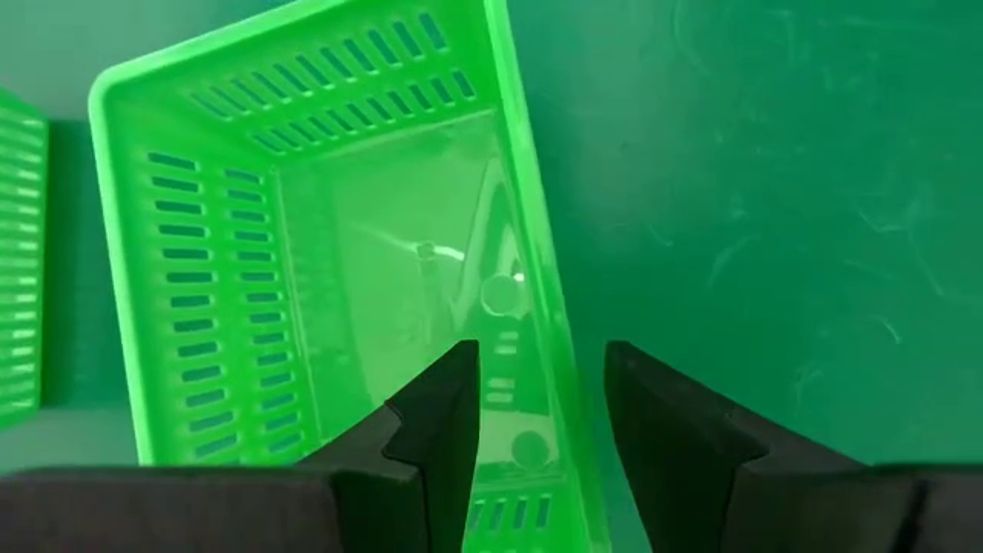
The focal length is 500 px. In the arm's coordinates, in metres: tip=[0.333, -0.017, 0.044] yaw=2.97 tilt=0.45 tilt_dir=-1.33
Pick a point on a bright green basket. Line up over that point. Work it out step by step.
Bright green basket: at (307, 246)
Where the gripper would land: (541, 369)
Offset right in the image ≈ -0.092 m
Offset up in the image ≈ 0.037 m
Image right, in the arm's axes = (cos(yaw), sin(yaw)) = (cos(2.97), sin(2.97)) = (-0.985, 0.171)
Image up, in the arm's axes = (-sin(yaw), cos(yaw)) = (-0.171, -0.985)
Move = offset right × image right + offset up × image up = -0.092 × (-0.985, 0.171) + 0.037 × (-0.171, -0.985) = (0.084, -0.052) m
Target = tip + move = (0.333, -0.017) + (0.084, -0.052) = (0.417, -0.069) m
Distance to move = √(0.084² + (-0.052)²) = 0.099 m
Lined up to begin with (within 0.02 m)? 0.099 ≥ 0.02, so no
